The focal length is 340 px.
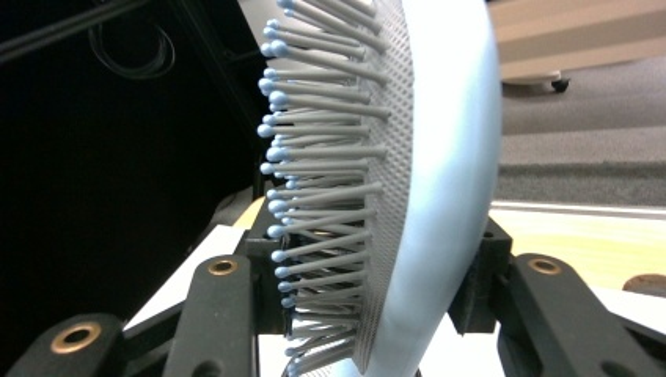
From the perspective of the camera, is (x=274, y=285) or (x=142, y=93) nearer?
(x=274, y=285)

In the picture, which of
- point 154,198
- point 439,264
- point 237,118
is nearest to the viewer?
point 439,264

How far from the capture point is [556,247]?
1.115 feet

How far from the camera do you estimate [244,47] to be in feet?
4.316

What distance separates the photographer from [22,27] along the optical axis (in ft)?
3.006

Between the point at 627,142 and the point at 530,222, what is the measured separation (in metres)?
1.178

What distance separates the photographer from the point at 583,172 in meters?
1.173

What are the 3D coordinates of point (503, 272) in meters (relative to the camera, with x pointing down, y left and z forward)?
(0.019, -0.039, 0.078)

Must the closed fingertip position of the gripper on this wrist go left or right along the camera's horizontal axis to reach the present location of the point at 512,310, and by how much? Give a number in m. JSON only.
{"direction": "right", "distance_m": 0.029}

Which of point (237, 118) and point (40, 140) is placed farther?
point (237, 118)

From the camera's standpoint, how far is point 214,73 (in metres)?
1.293

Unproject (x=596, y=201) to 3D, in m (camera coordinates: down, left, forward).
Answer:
(0.044, -0.840, 1.078)

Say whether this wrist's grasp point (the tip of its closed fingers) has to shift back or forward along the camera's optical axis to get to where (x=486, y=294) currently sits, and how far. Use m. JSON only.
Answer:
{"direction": "back", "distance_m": 0.033}

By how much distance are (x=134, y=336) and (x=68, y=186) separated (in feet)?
4.139

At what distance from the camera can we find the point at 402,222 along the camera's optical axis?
6.4 cm

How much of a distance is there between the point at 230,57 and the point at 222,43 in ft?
0.193

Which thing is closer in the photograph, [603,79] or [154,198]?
[154,198]

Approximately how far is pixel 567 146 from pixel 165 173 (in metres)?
1.525

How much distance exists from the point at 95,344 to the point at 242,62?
1349 mm

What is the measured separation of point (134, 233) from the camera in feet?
3.983

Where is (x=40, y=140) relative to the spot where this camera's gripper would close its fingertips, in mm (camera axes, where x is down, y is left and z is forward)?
(-146, 863, 878)

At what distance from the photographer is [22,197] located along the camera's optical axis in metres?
0.971

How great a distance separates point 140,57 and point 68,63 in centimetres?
22.6

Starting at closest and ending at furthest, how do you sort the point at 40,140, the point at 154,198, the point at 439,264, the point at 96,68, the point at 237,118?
1. the point at 439,264
2. the point at 40,140
3. the point at 96,68
4. the point at 154,198
5. the point at 237,118

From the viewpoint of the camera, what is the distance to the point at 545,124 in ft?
4.688

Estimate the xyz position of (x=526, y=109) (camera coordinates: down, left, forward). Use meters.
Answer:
(-0.364, -0.896, 1.561)

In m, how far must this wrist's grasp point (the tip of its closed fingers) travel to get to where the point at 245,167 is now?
1.511
